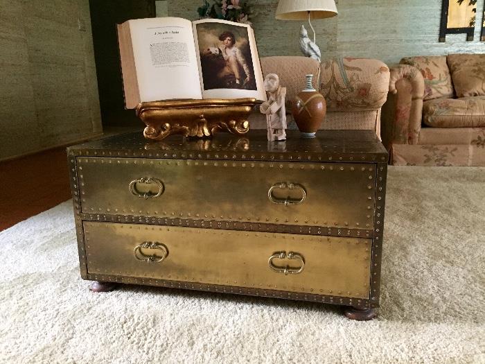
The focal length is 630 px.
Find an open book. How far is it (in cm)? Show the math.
Pixel: (188, 60)
Edge pixels: (120, 56), (260, 66)
Size in pixels = √((260 - 120)² + (66 - 56)²) = 140 px
Physical size ≈ 49.3 cm
Distance from the camera = focal length × physical size / size in pixels = 630 × 49.3 / 140 = 221.8 cm
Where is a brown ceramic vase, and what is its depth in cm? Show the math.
Pixel: (309, 109)
Edge pixels: (307, 137), (310, 75)
Size in pixels = √((310 - 307)² + (137 - 75)²) = 62 px
Physical size ≈ 21.6 cm
Distance from the camera = focal length × physical size / size in pixels = 630 × 21.6 / 62 = 219.5 cm
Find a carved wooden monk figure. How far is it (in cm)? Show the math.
Pixel: (274, 108)
Edge pixels: (272, 73), (276, 140)
Size in pixels = √((276 - 272)² + (140 - 73)²) = 67 px
Physical size ≈ 22.8 cm
Distance from the camera = focal length × physical size / size in pixels = 630 × 22.8 / 67 = 214.4 cm
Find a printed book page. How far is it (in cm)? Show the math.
Pixel: (165, 59)
Edge pixels: (153, 18), (176, 98)
Size in pixels = √((176 - 153)² + (98 - 18)²) = 83 px
Physical size ≈ 28.8 cm
Distance from the camera = focal length × physical size / size in pixels = 630 × 28.8 / 83 = 218.6 cm
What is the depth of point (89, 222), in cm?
213.6
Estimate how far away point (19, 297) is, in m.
2.155
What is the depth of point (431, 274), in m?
2.277
